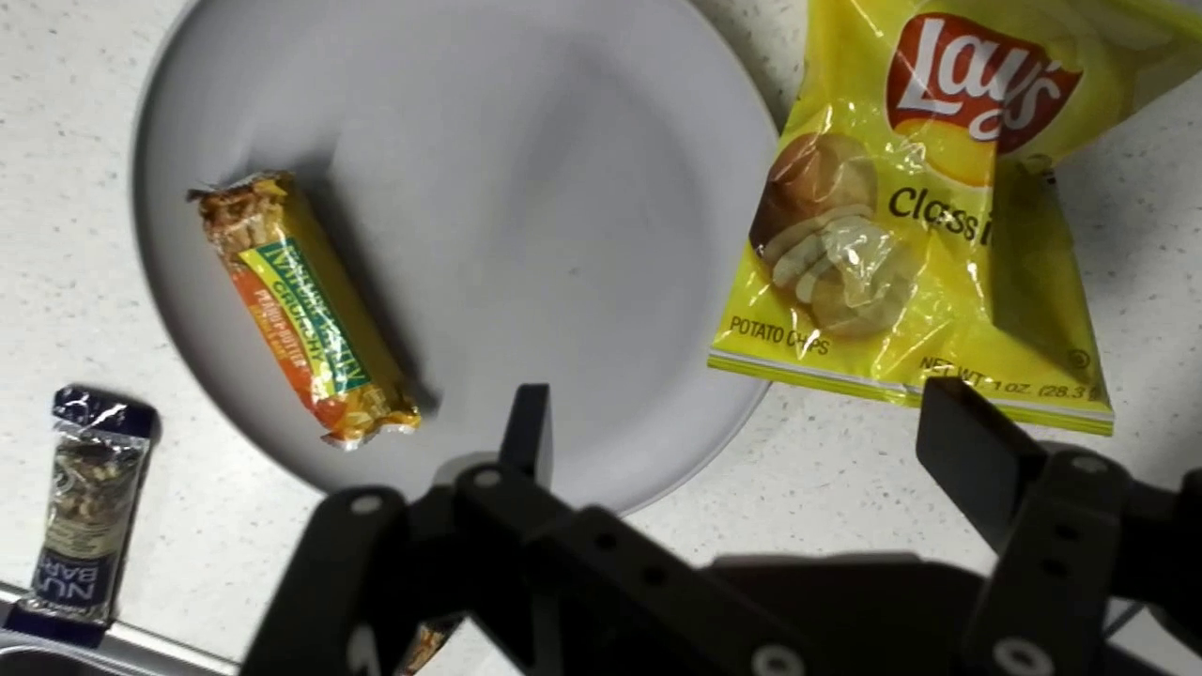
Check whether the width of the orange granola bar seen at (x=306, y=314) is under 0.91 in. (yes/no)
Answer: no
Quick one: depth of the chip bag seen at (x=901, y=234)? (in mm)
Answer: Depth: 218 mm.
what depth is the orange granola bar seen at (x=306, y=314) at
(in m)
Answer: It's roughly 0.271 m from the lens.
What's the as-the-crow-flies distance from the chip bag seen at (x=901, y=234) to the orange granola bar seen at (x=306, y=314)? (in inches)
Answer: I get 8.7 in.
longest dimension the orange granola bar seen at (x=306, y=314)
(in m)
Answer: It comes to about 0.117 m.
